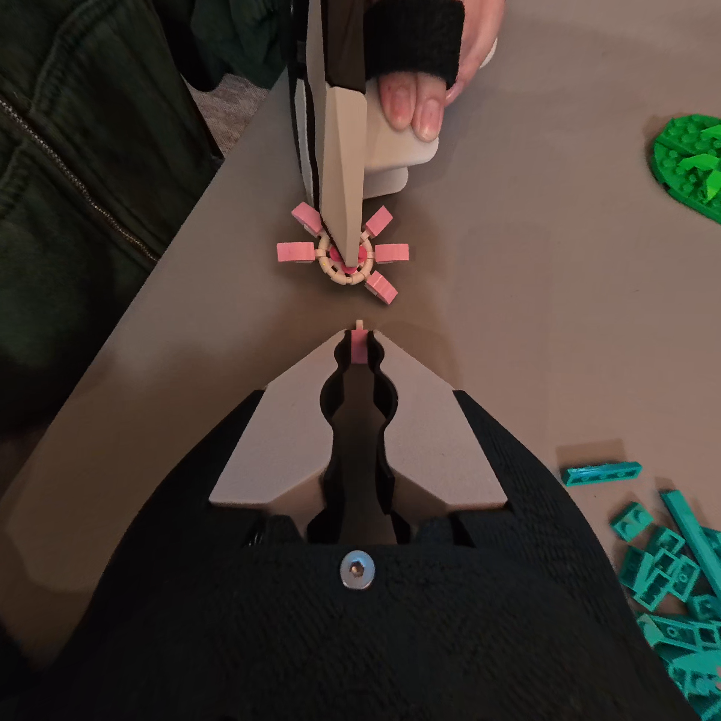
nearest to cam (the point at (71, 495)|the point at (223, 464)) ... the point at (223, 464)
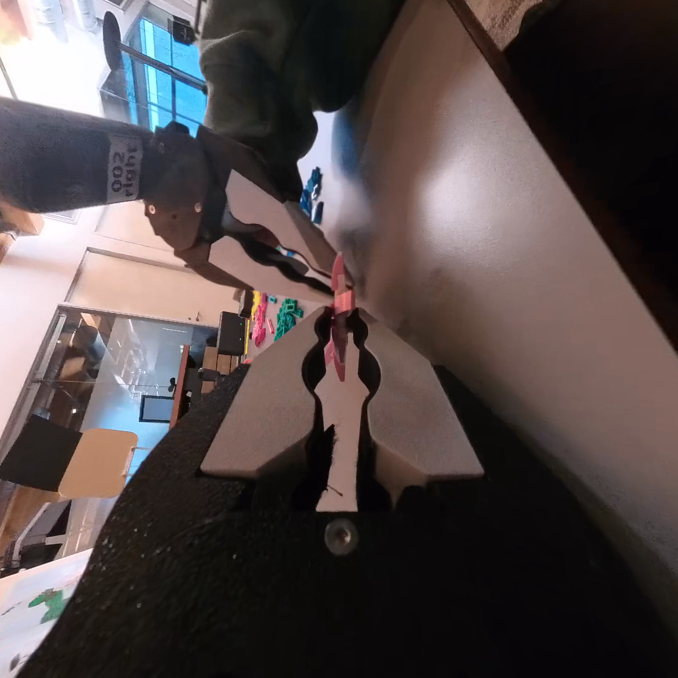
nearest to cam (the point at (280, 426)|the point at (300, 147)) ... the point at (280, 426)
